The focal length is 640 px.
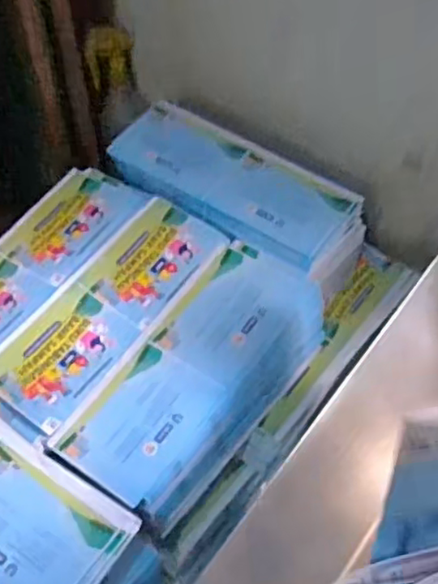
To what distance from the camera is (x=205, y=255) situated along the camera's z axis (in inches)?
30.23

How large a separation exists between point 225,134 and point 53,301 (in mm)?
334

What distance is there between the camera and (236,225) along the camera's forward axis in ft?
2.61

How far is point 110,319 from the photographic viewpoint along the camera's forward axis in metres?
0.72

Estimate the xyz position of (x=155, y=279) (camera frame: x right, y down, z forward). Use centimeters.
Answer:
(-7.4, -1.3, 75.3)

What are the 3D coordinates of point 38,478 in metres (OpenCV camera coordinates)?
(-0.172, 0.177, 0.590)

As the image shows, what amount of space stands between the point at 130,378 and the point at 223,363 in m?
0.10

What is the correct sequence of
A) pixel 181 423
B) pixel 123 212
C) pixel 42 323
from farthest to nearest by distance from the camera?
pixel 123 212
pixel 42 323
pixel 181 423

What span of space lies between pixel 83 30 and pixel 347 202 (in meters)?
0.46

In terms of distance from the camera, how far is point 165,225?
79.2 centimetres

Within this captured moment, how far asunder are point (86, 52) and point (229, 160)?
29.0cm

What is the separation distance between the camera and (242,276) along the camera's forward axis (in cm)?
74.6

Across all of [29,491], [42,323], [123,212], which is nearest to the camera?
[29,491]

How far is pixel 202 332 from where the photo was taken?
0.70 metres

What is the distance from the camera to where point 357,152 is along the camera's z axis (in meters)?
0.86

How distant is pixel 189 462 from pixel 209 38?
54.6 cm

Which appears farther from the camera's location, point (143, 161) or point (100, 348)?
point (143, 161)

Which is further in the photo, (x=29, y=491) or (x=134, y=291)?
(x=134, y=291)

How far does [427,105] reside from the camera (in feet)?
2.48

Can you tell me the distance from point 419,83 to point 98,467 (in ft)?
1.75

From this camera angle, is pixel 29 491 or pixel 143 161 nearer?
pixel 29 491

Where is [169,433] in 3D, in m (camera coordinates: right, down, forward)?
(-0.050, 0.144, 0.641)

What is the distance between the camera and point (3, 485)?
588 mm
